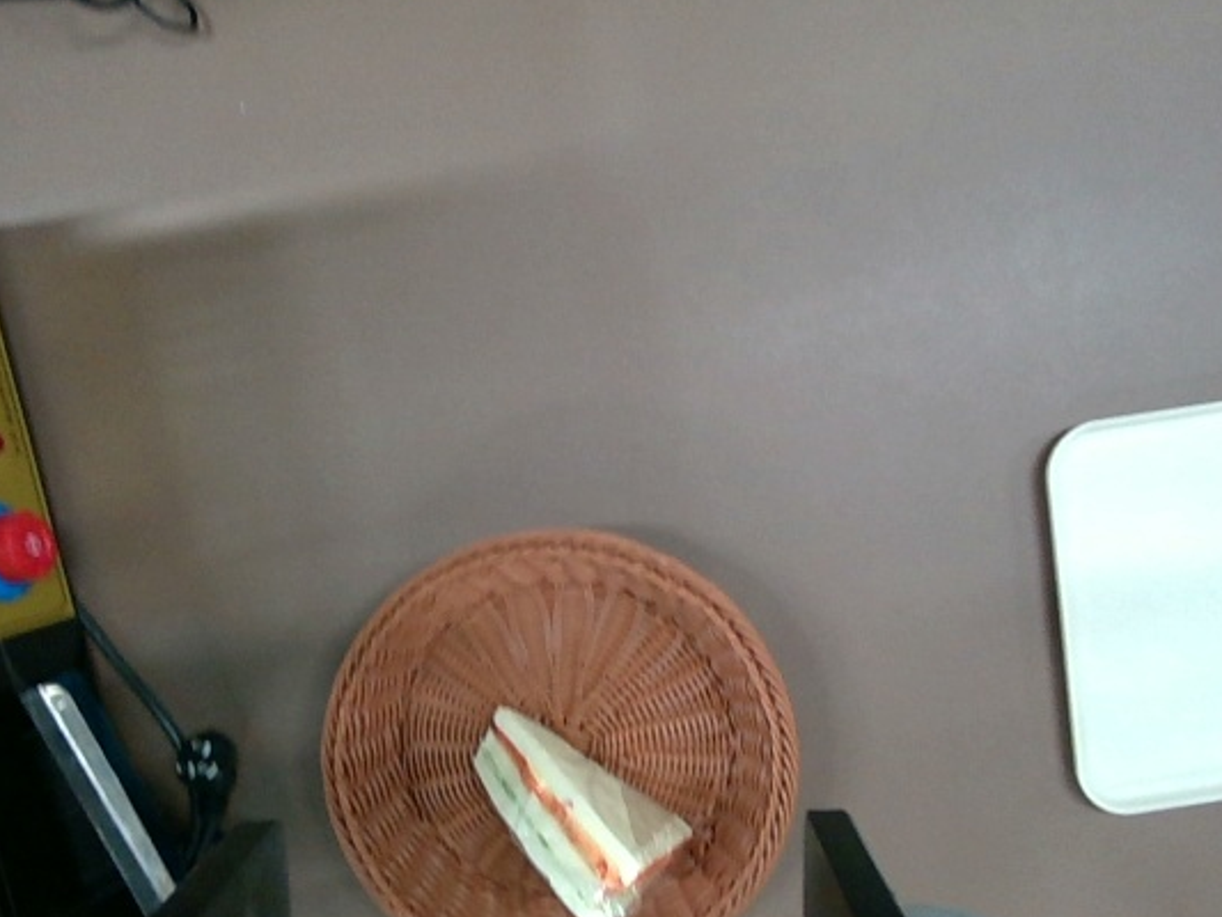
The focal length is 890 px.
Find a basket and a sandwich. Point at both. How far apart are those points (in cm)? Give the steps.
Basket: pixel (429, 682), depth ≈ 58.4 cm
Sandwich: pixel (569, 817), depth ≈ 51.4 cm
Gap across the image ≈ 11.9 cm
Depth gap = 58.4 - 51.4 = 7.0 cm
Distance = √(gap across the image² + depth gap²) = √(11.9² + 7.0²) = 13.8 cm
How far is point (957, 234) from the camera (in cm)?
56.8
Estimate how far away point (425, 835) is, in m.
0.591
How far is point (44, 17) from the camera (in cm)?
55.7
